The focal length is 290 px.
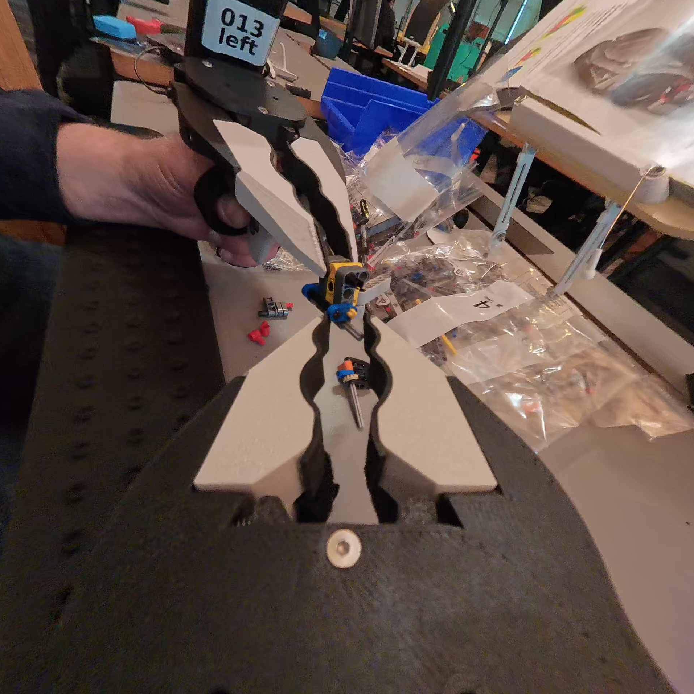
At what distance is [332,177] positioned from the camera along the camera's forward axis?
7.00 inches

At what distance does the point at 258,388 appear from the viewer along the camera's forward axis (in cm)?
8.8

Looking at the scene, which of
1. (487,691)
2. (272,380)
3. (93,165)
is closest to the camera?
(487,691)

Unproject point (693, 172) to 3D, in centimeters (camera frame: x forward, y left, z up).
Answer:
(23.2, -27.5, 13.9)

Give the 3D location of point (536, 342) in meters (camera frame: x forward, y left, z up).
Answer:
(0.308, -0.199, 0.005)

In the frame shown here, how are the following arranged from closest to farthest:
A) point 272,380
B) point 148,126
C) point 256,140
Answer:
point 272,380 → point 256,140 → point 148,126

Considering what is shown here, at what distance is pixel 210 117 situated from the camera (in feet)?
0.509

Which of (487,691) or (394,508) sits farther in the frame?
(394,508)

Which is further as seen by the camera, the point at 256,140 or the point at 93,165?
the point at 93,165

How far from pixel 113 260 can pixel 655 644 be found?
463 millimetres

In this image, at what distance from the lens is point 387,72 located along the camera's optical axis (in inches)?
114.79

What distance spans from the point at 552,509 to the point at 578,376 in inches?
10.45

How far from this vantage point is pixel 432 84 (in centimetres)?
97.0

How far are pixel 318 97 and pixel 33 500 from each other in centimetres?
90.8

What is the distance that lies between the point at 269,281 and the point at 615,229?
211.1 cm

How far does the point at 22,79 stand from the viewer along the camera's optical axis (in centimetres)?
47.6

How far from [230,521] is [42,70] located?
148.6 cm

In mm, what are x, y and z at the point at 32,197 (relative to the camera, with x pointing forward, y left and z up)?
(229, 247, 117)

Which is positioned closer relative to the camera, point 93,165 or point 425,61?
point 93,165

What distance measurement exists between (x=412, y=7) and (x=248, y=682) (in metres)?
7.360

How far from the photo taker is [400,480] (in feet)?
0.227

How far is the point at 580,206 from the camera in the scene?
5.655 ft

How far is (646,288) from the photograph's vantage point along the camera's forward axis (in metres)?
1.051
